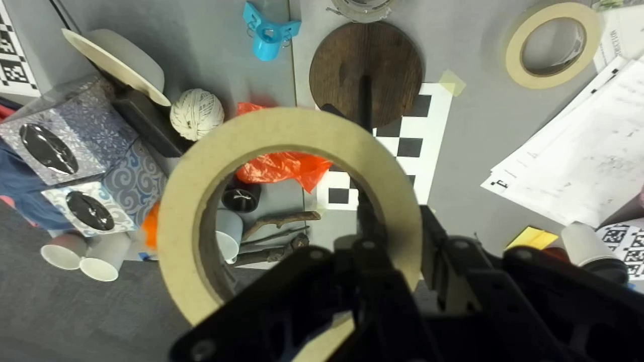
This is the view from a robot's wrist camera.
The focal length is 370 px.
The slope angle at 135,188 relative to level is 86°.
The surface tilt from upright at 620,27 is 87°.
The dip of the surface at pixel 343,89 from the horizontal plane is 2°.
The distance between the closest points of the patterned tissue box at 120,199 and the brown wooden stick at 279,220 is 0.187 m.
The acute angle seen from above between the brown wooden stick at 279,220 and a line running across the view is 23°.
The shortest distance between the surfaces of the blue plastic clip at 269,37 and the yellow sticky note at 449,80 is 0.226 m.
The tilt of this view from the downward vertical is 39°.
